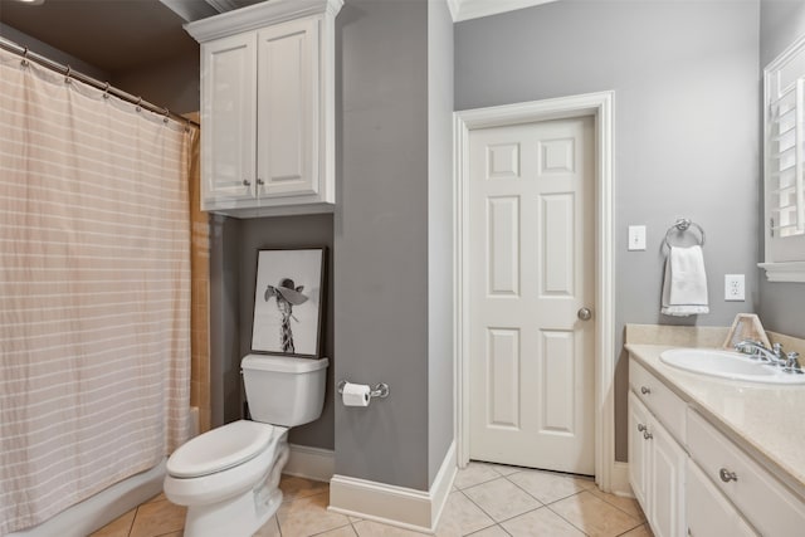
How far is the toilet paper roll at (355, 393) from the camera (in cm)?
165.4
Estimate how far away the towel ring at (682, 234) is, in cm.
177.9
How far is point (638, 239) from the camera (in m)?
1.840
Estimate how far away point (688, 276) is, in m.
1.702
